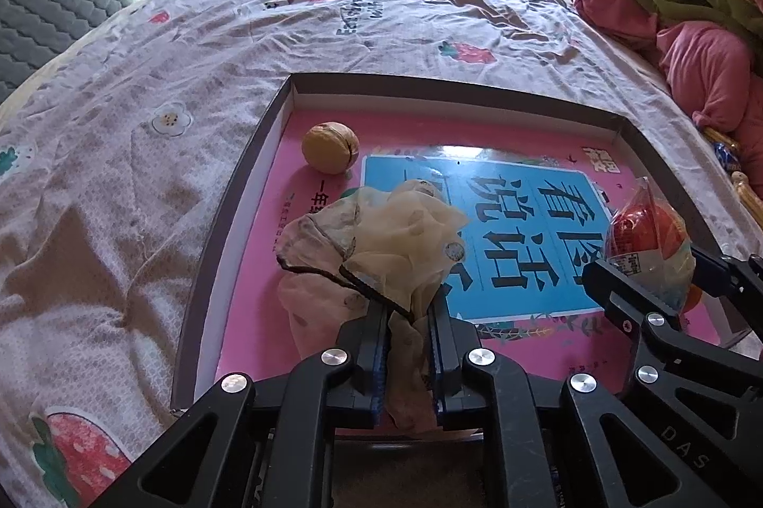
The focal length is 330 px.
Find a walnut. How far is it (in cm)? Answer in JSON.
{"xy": [331, 148], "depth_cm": 17.3}
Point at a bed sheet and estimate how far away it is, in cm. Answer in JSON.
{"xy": [151, 100], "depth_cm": 19.8}
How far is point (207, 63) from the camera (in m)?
0.25
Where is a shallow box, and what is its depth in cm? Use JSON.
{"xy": [246, 185], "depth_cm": 15.3}
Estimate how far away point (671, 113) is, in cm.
34.9
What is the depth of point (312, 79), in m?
0.22
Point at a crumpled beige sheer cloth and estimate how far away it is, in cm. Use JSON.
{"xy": [384, 238], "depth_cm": 10.1}
